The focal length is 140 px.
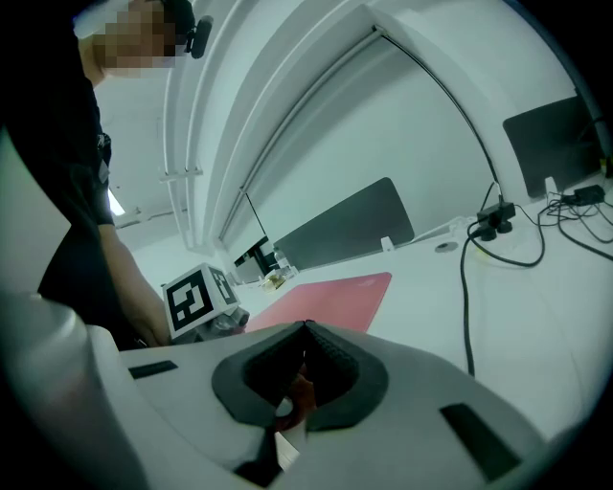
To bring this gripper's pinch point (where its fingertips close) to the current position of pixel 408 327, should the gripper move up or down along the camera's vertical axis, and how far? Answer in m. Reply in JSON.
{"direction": "down", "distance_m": 0.067}

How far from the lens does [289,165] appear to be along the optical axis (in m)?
0.98

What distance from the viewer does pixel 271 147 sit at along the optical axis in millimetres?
1023

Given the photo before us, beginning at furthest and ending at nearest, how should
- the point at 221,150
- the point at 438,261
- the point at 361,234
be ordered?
the point at 221,150
the point at 361,234
the point at 438,261

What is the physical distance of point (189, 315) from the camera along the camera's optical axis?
0.11 m

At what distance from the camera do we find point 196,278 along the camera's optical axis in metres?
0.14

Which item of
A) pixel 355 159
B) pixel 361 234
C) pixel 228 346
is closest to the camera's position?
pixel 228 346

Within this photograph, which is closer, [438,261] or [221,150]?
[438,261]

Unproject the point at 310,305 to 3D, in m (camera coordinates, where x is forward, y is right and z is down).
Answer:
(0.411, 0.013, 0.172)

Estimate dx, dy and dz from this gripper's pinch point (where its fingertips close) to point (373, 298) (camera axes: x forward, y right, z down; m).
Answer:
(0.188, 0.154, 0.059)

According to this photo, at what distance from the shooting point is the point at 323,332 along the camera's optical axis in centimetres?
8.8

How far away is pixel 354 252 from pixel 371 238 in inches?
3.90

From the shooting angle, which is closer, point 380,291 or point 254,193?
point 380,291

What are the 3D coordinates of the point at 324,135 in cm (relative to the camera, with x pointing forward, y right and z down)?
(73.1, 10.6, -66.5)

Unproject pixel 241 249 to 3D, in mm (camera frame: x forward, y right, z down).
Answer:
(2189, -1020, 28)

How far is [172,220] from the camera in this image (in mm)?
2792

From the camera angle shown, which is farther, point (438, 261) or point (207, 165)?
point (207, 165)

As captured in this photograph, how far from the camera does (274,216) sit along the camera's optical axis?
131.7cm

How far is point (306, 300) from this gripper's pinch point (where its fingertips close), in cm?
37.2

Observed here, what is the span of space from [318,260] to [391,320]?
22.57 inches

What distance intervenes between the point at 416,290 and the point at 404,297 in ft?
0.09

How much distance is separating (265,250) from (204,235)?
1486mm

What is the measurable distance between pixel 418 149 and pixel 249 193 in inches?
58.76

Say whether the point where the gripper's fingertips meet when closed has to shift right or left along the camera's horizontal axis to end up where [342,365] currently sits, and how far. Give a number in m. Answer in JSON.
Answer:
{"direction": "right", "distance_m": 0.026}

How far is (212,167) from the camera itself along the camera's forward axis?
3.892 feet

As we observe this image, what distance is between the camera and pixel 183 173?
3.341 ft

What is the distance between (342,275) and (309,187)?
675 mm
